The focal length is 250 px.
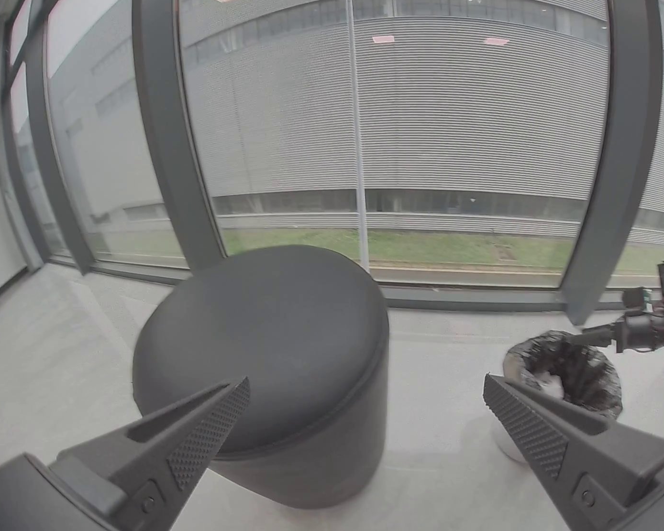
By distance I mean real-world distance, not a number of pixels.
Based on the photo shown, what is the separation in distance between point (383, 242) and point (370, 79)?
0.487 m

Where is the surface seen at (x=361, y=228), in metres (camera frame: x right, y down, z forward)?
(0.094, -0.119, 0.788)

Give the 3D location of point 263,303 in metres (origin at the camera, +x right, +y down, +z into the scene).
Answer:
(-0.080, 0.044, 0.287)

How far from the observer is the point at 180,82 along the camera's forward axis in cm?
61.4

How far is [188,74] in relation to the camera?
2.017 ft

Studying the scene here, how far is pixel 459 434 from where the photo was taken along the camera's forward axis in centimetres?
47.3

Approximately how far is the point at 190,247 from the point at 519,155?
108.1 centimetres

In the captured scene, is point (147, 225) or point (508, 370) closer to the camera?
point (508, 370)

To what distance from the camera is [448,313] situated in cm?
78.7

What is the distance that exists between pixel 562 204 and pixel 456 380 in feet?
2.051

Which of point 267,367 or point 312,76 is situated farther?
point 312,76

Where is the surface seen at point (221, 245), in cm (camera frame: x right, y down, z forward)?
(-43.8, -7.5, 95.6)

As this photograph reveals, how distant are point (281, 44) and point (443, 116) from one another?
1.557 ft

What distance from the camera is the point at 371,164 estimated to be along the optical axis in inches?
26.09

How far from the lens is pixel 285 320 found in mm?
262

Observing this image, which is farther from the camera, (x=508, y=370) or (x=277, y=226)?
(x=277, y=226)

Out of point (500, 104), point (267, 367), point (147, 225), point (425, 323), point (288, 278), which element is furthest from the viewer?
point (147, 225)

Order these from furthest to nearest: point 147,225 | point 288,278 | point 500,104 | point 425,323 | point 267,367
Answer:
1. point 147,225
2. point 425,323
3. point 500,104
4. point 288,278
5. point 267,367

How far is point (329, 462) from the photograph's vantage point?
21.7cm

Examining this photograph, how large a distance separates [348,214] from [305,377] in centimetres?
63.0

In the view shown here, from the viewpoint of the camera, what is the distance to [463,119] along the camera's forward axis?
0.522m

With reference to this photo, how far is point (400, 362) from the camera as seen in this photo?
67.0 centimetres

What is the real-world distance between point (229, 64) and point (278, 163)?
0.339 m
